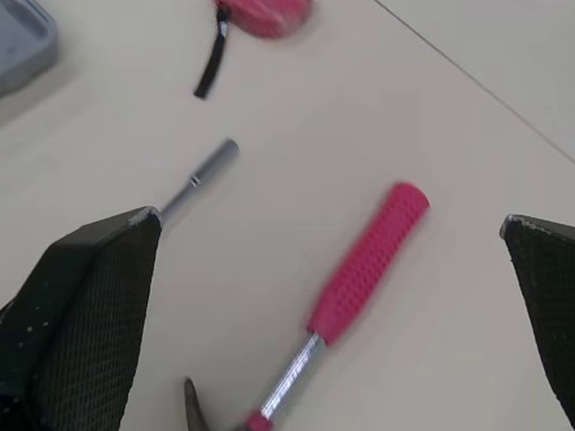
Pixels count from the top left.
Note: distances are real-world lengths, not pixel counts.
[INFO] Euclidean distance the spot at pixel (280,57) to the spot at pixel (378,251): 0.139 metres.
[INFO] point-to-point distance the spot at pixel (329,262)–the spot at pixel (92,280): 0.204 metres.
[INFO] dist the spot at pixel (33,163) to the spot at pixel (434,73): 0.253 metres.
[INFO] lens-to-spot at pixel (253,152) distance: 0.283 metres.
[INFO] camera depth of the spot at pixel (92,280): 0.069 metres.
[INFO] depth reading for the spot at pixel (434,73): 0.341 metres.
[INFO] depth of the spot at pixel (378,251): 0.260 metres.
